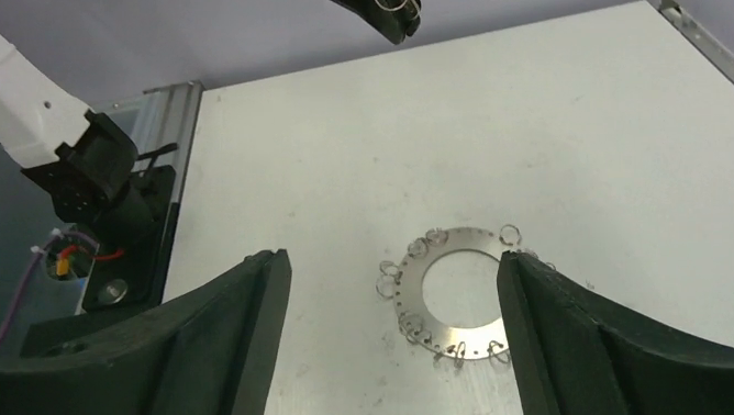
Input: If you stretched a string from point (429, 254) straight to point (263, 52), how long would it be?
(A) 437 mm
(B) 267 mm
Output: A
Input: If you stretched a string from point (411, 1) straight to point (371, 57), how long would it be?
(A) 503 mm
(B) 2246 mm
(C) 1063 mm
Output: A
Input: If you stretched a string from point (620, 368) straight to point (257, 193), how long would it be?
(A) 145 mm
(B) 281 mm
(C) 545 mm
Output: C
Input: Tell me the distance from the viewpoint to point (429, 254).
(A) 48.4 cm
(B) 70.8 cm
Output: A
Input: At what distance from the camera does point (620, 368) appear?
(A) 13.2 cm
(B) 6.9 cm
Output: B
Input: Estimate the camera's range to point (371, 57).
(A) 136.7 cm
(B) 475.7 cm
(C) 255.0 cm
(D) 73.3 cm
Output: D
